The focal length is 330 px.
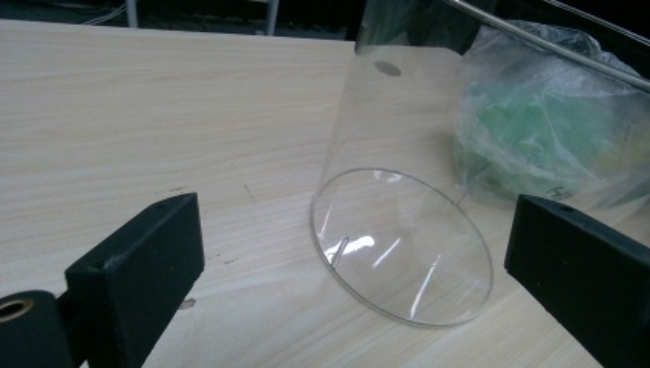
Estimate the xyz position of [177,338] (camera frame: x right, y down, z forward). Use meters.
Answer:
(-0.070, 0.073, 0.157)

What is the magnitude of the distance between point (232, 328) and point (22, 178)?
0.508 feet

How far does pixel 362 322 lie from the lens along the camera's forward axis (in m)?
0.188

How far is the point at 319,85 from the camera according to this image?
1.279 ft

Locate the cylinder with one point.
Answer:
(399, 190)

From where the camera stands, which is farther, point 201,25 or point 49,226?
point 201,25

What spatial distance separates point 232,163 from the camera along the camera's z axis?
0.252 m

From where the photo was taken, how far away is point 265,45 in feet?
1.411

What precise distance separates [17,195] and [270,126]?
0.179 m

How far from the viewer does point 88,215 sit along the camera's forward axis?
0.189 metres

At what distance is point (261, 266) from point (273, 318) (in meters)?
0.032

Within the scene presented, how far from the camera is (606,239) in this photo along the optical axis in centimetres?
7.1

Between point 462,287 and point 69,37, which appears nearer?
point 462,287

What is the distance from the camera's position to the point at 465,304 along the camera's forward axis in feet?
0.714

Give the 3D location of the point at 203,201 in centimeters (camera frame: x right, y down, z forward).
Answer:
(-8.1, 1.1, 21.9)

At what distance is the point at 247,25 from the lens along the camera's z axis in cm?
225.3

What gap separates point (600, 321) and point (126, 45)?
41.0 cm

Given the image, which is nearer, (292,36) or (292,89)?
(292,89)
